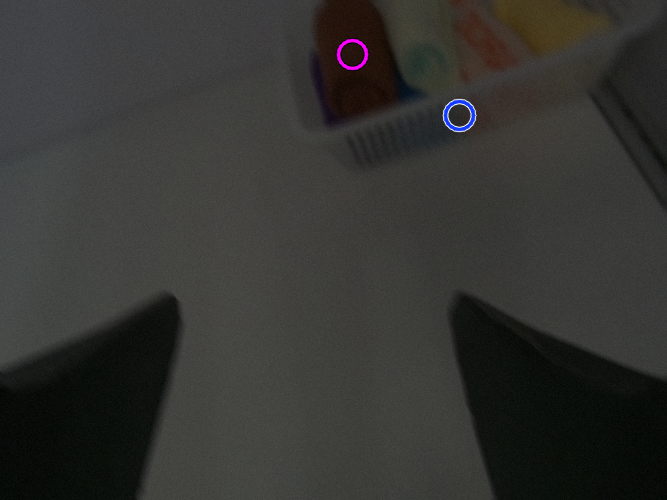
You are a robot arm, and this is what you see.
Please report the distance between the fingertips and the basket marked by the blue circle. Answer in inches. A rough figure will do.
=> About 15 inches.
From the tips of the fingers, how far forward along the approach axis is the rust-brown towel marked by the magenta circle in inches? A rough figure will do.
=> Roughly 14 inches ahead of the tips.
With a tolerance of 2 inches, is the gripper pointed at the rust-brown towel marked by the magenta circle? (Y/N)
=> N
